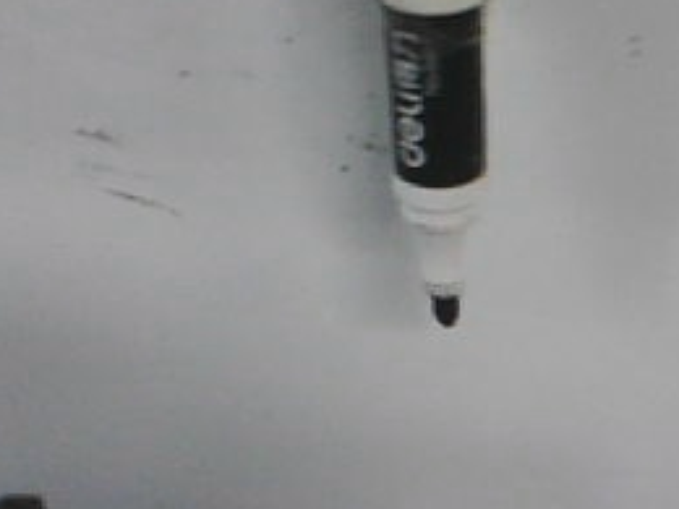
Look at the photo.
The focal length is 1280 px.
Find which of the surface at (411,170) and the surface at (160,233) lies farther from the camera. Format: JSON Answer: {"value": "surface at (160,233)"}
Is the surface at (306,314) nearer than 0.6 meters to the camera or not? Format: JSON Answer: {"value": true}
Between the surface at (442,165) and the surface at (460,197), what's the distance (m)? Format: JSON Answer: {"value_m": 0.006}
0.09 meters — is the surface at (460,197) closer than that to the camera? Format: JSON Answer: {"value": false}
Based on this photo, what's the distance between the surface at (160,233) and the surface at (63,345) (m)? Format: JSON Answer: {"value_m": 0.037}
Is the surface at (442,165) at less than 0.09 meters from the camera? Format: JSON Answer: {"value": false}
